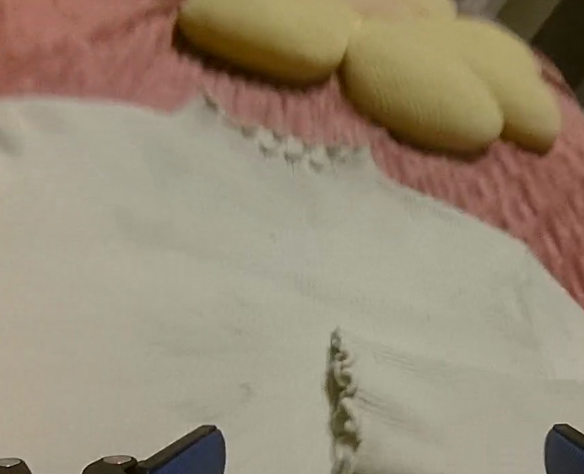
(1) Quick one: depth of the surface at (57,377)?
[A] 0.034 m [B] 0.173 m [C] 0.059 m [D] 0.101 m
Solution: [B]
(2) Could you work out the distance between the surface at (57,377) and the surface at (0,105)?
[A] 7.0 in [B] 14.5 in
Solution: [A]
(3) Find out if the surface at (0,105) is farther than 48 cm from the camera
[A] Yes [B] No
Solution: [B]
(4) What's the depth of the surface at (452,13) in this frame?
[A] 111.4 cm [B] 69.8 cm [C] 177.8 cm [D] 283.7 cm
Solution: [B]
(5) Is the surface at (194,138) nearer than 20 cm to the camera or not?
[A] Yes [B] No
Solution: [B]
